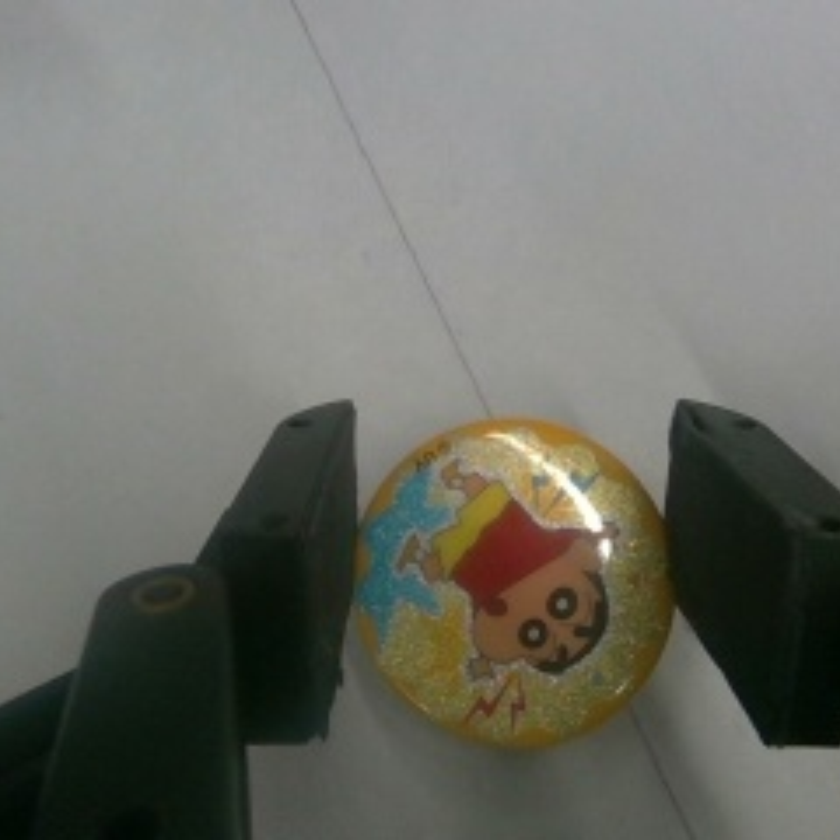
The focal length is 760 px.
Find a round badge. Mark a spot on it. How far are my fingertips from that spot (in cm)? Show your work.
Where the fingertips would meet: at (506, 463), depth ≈ 11.2 cm
Round badge: at (512, 568), depth ≈ 8.4 cm
Forward = object depth − fingertip depth = 8.4 − 11.2 = -2.8 cm
Right of the fingertips ≈ -0.2 cm
Down from the fingertips ≈ 1.0 cm
Distance = √(forward² + right² + down²) = √((-2.8)² + (-0.2)² + 1.0²) = 3.0 cm
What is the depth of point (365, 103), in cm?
14.9
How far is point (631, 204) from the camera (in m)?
0.143
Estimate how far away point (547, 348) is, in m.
0.133
